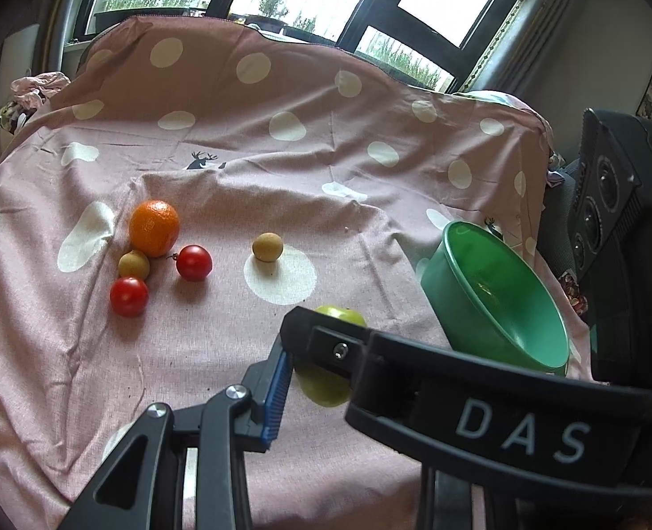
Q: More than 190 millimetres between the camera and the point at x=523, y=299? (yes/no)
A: Yes
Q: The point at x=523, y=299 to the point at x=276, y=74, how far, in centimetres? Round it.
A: Roughly 57 centimetres in a straight line.
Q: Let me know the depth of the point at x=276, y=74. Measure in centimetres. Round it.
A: I'd say 43 centimetres.
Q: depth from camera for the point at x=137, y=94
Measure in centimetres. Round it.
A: The camera is 34 centimetres from the point at x=137, y=94.
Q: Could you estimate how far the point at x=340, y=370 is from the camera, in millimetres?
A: It's about 77 millimetres away.
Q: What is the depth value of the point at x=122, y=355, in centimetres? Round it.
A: 14 centimetres from the camera.
